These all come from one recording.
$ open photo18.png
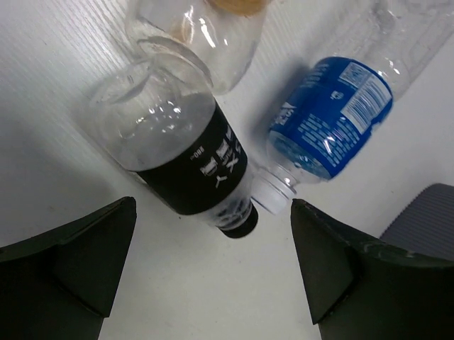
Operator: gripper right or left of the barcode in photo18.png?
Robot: Left
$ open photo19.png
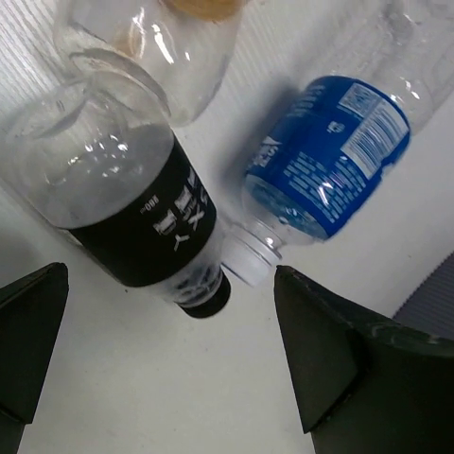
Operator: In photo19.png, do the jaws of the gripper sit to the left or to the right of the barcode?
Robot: Left
